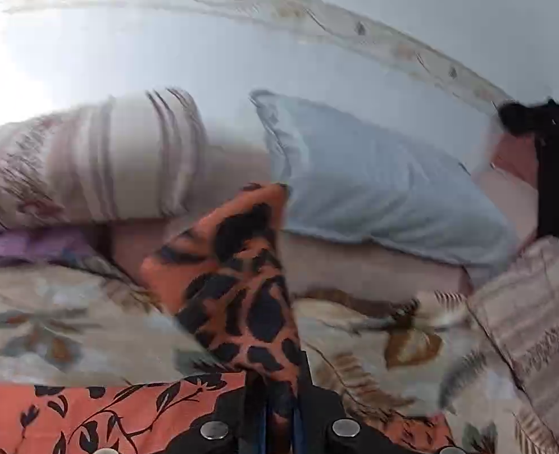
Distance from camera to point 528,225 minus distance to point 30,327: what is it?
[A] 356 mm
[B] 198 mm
A
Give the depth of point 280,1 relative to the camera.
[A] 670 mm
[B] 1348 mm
A
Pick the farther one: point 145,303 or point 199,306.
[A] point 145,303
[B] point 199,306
A
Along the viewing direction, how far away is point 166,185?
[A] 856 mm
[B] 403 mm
B
